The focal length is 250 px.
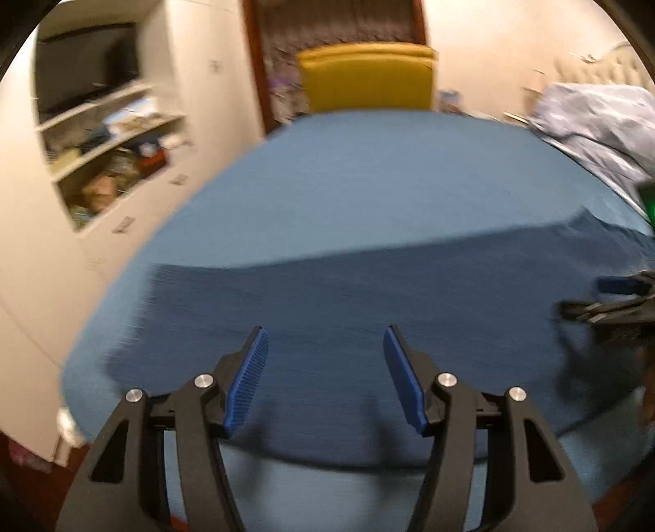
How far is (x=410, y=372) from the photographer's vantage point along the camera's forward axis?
86 mm

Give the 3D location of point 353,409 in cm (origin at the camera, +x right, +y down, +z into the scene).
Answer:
(2.4, 11.6, 19.2)

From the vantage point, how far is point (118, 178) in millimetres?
1070

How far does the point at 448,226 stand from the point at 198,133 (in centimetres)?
191.0

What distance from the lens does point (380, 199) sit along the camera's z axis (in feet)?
1.49

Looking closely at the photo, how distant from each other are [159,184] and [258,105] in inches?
58.38

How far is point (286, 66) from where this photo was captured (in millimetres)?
2125

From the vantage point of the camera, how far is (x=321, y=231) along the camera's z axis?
38.5 centimetres

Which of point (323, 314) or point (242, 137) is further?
point (242, 137)

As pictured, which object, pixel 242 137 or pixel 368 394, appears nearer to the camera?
pixel 368 394

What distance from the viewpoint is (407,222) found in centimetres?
38.6

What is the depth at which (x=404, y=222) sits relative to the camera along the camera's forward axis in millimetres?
389

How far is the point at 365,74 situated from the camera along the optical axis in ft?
3.89

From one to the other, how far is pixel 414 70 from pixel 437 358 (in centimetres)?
162.1

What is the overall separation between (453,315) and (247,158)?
0.79 metres

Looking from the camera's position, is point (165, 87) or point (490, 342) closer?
point (490, 342)

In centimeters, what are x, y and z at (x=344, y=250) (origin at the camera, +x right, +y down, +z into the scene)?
(2.7, -2.8, 34.6)

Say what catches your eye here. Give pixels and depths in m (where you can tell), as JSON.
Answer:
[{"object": "yellow chair", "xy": [366, 77], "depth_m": 1.207}, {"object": "lighter blue cloth", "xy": [368, 172]}]
